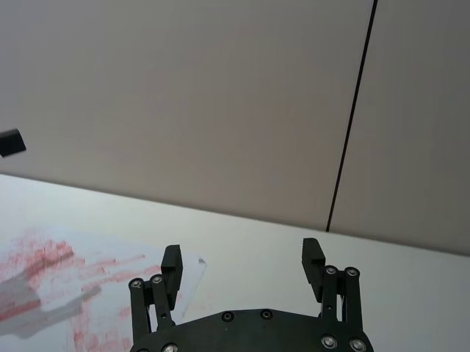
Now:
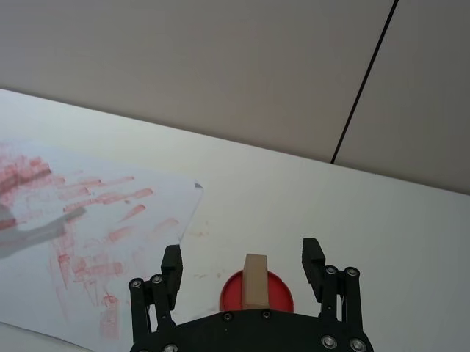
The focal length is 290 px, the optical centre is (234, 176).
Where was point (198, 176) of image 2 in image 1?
[202, 251]
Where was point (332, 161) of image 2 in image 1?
[327, 229]
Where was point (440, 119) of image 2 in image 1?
[417, 186]
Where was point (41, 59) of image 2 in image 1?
[72, 156]
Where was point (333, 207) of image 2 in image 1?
hidden
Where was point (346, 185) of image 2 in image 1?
[341, 252]
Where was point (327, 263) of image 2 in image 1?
hidden
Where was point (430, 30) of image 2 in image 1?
[388, 116]
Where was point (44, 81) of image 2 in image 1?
[73, 173]
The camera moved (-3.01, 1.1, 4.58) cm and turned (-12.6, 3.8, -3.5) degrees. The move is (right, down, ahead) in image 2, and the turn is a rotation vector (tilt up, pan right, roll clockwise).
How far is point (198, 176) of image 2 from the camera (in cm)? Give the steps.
Match in image 1: (202, 251)
Lens distortion: small
Corrected for the turn = (202, 251) rotated by (12.6, -3.8, 3.5) degrees = (181, 183)
Disparity in x = 181 − 198 = -17 px
Pixels from centre = 181 − 234 = -53 px
Depth = (focal length × move right − pixels from centre × move ahead) ÷ disparity = (290 × (-3.01) − (-53) × 4.58) ÷ (-17) = (-872.9 − (-242.74)) ÷ (-17) = -630.16 ÷ (-17) = 37.1 cm
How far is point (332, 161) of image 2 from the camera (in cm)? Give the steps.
Match in image 1: (327, 229)
Lens distortion: small
Corrected for the turn = (327, 229) rotated by (12.6, -3.8, 3.5) degrees = (303, 169)
Disparity in x = 303 − 332 = -29 px
Pixels from centre = 303 − 234 = 69 px
Depth = (focal length × move right − pixels from centre × move ahead) ÷ disparity = (290 × (-3.01) − 69 × 4.58) ÷ (-29) = (-872.9 − 316.02) ÷ (-29) = -1188.92 ÷ (-29) = 41.0 cm
